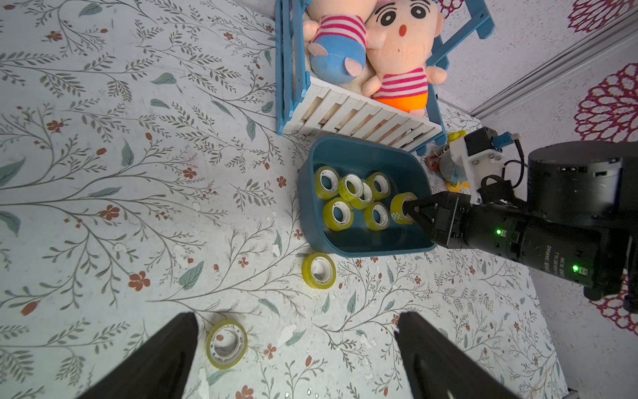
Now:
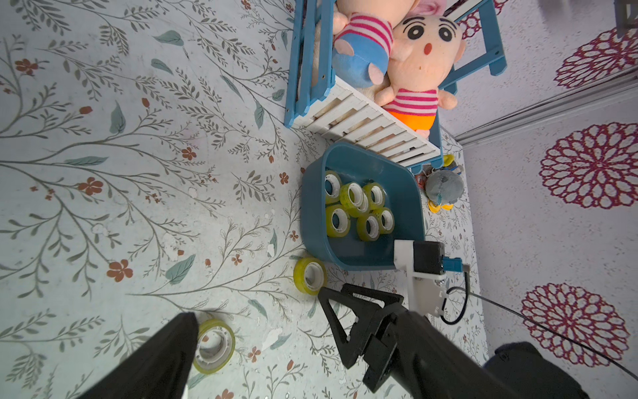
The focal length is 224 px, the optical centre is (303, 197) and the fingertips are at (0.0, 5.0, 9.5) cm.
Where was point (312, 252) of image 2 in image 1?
[316, 247]
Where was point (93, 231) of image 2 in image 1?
[115, 249]
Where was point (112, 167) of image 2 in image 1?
[125, 194]
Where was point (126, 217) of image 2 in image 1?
[140, 234]
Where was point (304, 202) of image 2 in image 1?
[302, 201]
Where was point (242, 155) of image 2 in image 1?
[238, 167]
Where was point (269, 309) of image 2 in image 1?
[281, 307]
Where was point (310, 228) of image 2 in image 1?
[308, 224]
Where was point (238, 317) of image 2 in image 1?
[250, 316]
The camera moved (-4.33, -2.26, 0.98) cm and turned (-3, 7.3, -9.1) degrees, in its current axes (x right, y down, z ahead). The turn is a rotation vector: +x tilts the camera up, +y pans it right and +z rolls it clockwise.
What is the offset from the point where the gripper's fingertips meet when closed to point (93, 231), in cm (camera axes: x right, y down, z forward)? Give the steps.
In image 1: (115, 249)
Lens distortion: small
Without the rotation = (115, 249) rotated by (3, -7.3, 9.1) degrees = (56, 206)
Disparity in x = 56 − 93 = -37 px
Pixels from centre = 56 − 303 = -247 px
Depth = (focal length × move right − pixels from centre × move ahead) ÷ disparity = (224 × (-4.33) − (-247) × 0.98) ÷ (-37) = (-969.92 − (-242.06)) ÷ (-37) = -727.86 ÷ (-37) = 19.7 cm
Right of the camera ≈ -18.5 cm
Down from the camera ≈ 2.8 cm
Offset = (right, down, depth) − fingertips = (-18.5, 2.8, 19.7) − (0.0, 5.0, 9.5) = (-18.5, -2.2, 10.2) cm
Between the fingers? no
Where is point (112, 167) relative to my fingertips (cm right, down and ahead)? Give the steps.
In image 1: (125, 194)
Lens distortion: small
Without the rotation = (125, 194) rotated by (3, -7.3, 9.1) degrees = (76, 147)
Disparity in x = 76 − 112 = -36 px
Pixels from centre = 76 − 303 = -227 px
Depth = (focal length × move right − pixels from centre × move ahead) ÷ disparity = (224 × (-4.33) − (-227) × 0.98) ÷ (-36) = (-969.92 − (-222.46)) ÷ (-36) = -747.46 ÷ (-36) = 20.8 cm
Right of the camera = (x − centre x) × depth ÷ focal length = (112 − 303) × 20.8 ÷ 224 = -17.7 cm
Down from the camera = (y − centre y) × depth ÷ focal length = (167 − 197) × 20.8 ÷ 224 = -2.8 cm
Offset = (right, down, depth) − fingertips = (-17.7, -2.8, 20.8) − (0.0, 5.0, 9.5) = (-17.7, -7.8, 11.3) cm
Between the fingers? no
